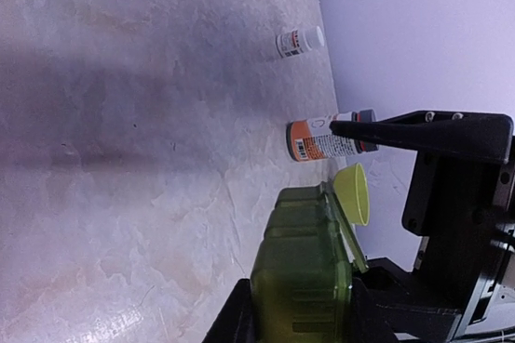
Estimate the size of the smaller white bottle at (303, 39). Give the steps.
Physical span ≈ 6.2 cm
Edges: (278, 47), (322, 34)
Span in pixels = √((322 − 278)² + (47 − 34)²) = 46 px
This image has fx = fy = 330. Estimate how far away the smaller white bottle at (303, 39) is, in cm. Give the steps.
Depth = focal length × physical span / span in pixels = 330 × 6.2 / 46 = 44.5 cm
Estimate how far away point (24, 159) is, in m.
0.111
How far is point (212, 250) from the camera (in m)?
0.231
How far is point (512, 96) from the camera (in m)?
0.664
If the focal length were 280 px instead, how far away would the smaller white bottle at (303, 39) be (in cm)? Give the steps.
Depth = focal length × physical span / span in pixels = 280 × 6.2 / 46 = 37.7 cm
